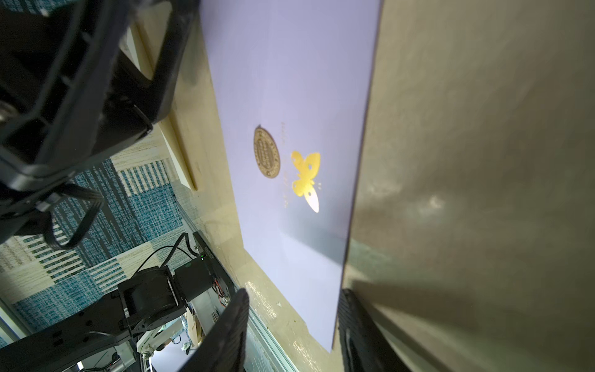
camera-to-spot at column 349, row 315 distance - 80 millimeters
depth diff the spot at column 65, row 207 - the spot at column 48, row 44 - 427 millimeters
the spot at column 430, row 334/the spot at column 120, row 205 closer to camera - the spot at column 430, row 334
the spot at column 332, row 30 z distance from camera - 58 millimeters
the spot at column 301, row 251 depth estimate - 118 millimeters
3D distance between the spot at column 301, row 251 and the spot at column 48, row 44 - 130 millimeters
the spot at column 332, row 30 → the spot at column 65, row 207 length - 720 millimeters
